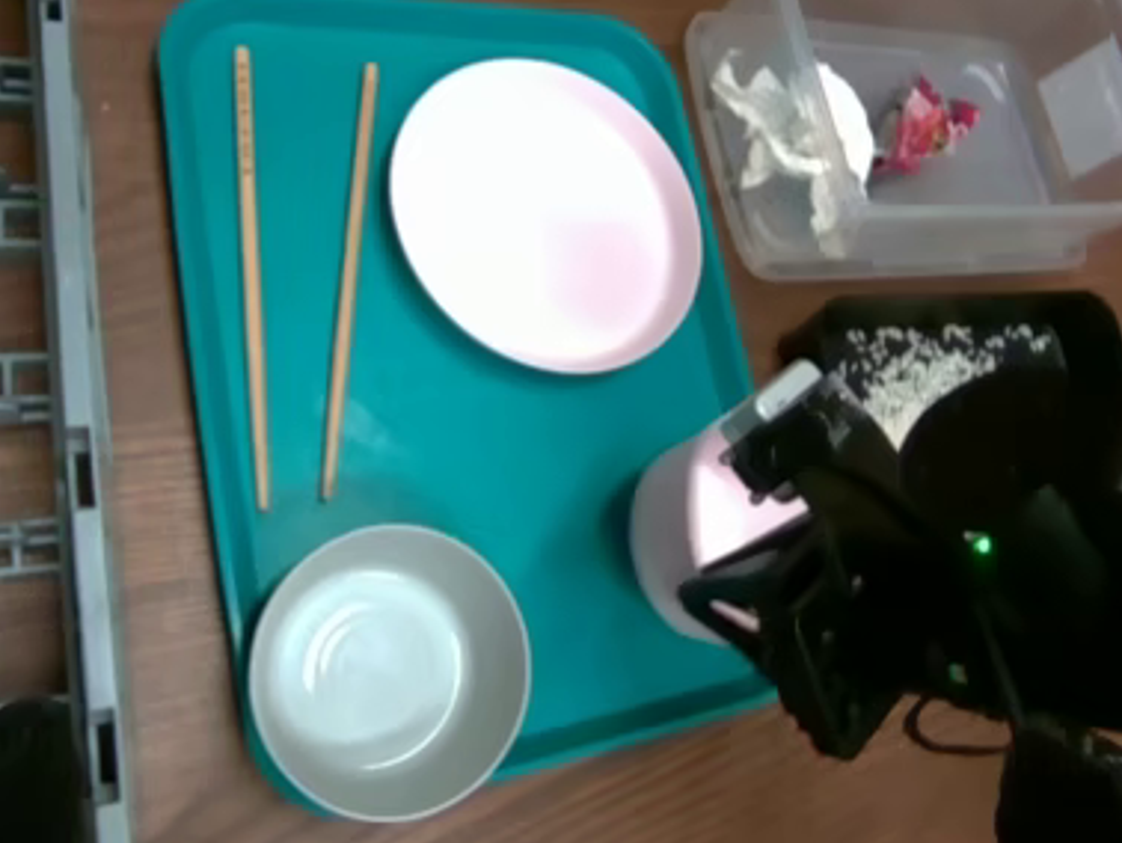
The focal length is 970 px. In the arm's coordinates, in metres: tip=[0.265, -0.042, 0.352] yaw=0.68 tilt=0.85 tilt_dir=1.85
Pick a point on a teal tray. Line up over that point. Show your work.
Teal tray: pixel (497, 452)
Going straight down, the gripper lands at: (195, 722)
Gap right in the picture ≈ 0.133 m
Gap up in the picture ≈ 0.134 m
Picture right, in the arm's axes = (cos(yaw), sin(yaw)) = (cos(0.68), sin(0.68)) = (0.778, 0.629)
Picture up, in the arm's axes = (-sin(yaw), cos(yaw)) = (-0.629, 0.778)
Move = gap right × picture right + gap up × picture up = 0.133 × (0.778, 0.629) + 0.134 × (-0.629, 0.778) = (0.019, 0.188) m
New position = tip + move = (0.265, -0.042) + (0.019, 0.188) = (0.284, 0.146) m
Length of the move = √(0.019² + 0.188²) = 0.189 m
Lined up already (within 0.02 m)? 0.189 ≥ 0.02, so no
